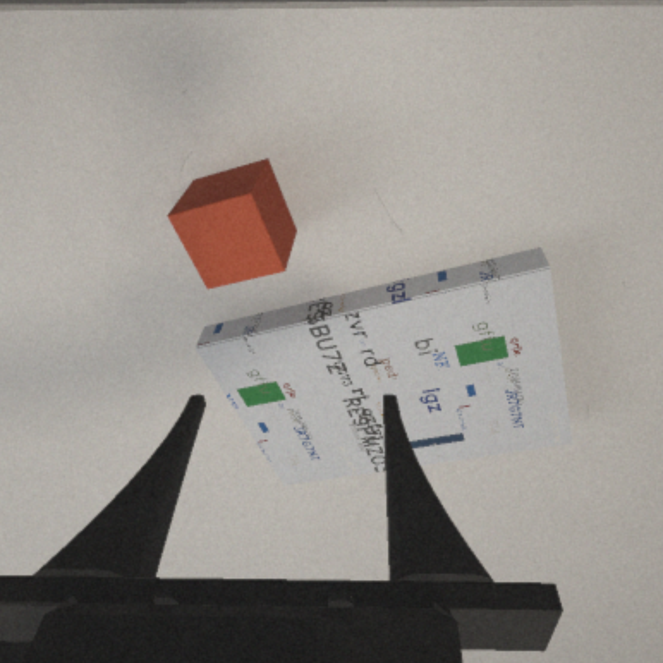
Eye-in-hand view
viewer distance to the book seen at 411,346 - 0.28 m.
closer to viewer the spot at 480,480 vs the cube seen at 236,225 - The cube seen at 236,225.
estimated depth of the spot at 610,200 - 0.24 m.
